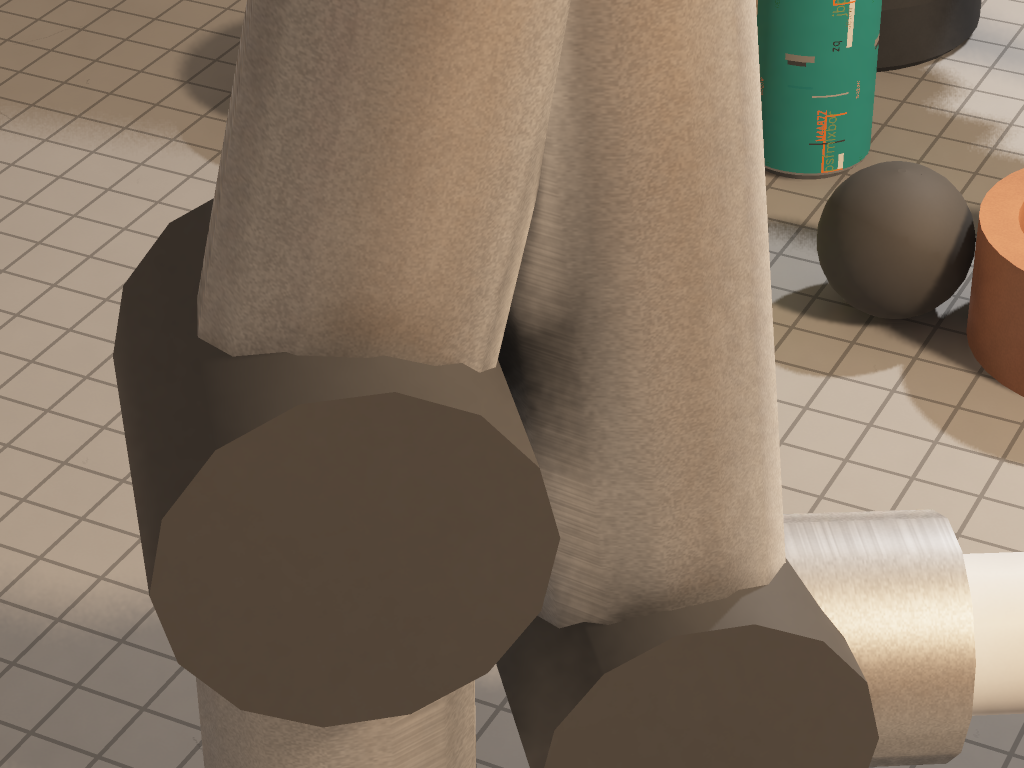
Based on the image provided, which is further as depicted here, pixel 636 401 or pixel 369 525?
pixel 636 401

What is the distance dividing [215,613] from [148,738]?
9.80 inches

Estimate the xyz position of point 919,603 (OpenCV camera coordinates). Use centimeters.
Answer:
(9.7, 5.2, 60.4)

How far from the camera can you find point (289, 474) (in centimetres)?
48.7

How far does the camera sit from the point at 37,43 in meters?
1.124

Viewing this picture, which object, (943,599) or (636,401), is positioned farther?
(943,599)

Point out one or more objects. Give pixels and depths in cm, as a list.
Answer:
- ball (896,240): 89.1 cm

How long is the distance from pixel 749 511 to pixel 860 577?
1.98 inches

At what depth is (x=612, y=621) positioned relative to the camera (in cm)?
57.9

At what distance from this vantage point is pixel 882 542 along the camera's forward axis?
2.015 feet

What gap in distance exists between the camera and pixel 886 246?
0.892 m

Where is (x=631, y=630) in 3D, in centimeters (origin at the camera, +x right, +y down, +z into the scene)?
(2.7, 5.6, 57.5)

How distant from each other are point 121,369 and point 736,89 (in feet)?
0.490

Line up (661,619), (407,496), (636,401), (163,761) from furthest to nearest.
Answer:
(163,761), (661,619), (636,401), (407,496)

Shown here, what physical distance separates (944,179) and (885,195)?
2.7cm

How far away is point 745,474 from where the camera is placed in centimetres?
56.2

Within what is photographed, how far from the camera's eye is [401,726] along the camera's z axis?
54.7cm

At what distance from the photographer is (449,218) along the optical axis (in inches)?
18.91
